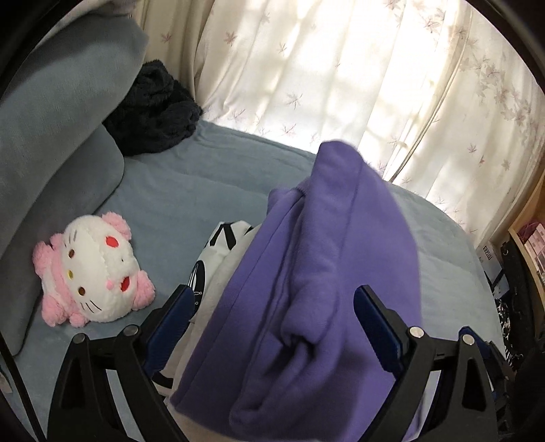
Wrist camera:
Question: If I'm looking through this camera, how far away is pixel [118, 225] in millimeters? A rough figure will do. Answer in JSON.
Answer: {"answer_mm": 280}

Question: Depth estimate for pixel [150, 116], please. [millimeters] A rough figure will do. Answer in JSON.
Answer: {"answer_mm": 533}

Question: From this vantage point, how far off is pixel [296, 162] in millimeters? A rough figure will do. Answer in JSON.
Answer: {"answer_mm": 691}

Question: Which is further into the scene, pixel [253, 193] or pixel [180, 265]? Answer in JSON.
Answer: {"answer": "pixel [253, 193]"}

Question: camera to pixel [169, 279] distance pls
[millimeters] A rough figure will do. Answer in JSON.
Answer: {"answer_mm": 313}

